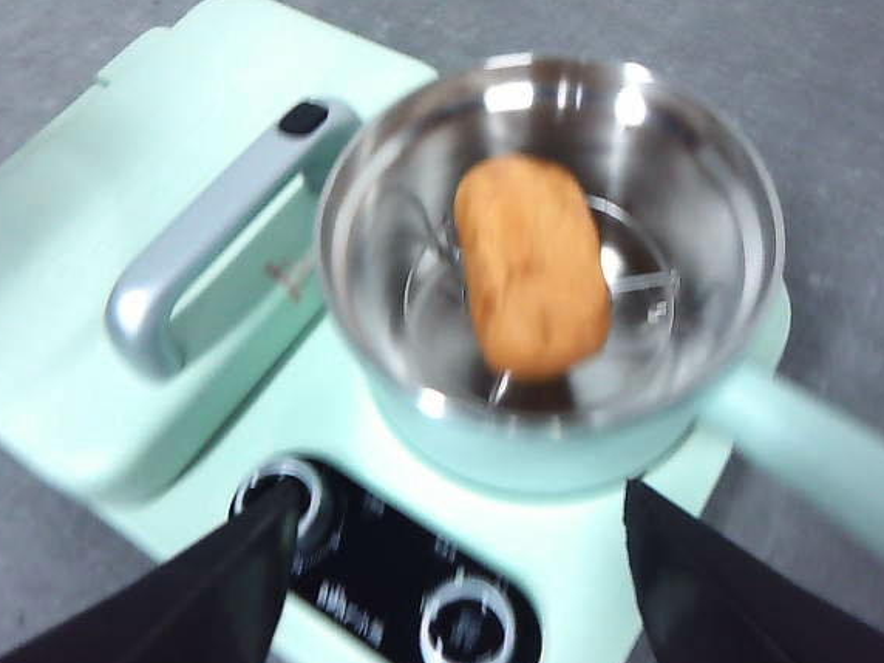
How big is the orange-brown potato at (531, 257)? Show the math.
True size ≈ 8.5 cm
Edge pixels: (512, 155), (553, 376)
Size in the image = √((553 - 512)² + (376 - 155)²) = 225 px
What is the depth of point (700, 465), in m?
0.282
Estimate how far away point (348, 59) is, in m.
0.355
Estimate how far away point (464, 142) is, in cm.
28.1
